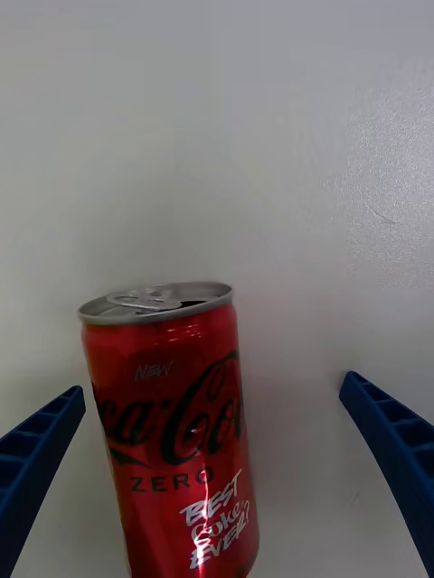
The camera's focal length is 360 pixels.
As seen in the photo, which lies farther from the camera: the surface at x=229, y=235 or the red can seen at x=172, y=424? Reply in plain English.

The surface at x=229, y=235, by depth.

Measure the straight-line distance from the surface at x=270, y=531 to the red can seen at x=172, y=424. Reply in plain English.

0.102 meters or so.

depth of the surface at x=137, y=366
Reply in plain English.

Its depth is about 0.099 meters.

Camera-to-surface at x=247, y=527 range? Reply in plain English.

I'd say 0.122 meters.

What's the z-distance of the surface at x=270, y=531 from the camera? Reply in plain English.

Approximately 0.162 meters.

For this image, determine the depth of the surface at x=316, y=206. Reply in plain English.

It's roughly 0.129 meters from the lens.

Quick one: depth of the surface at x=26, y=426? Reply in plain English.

Maybe 0.118 meters.

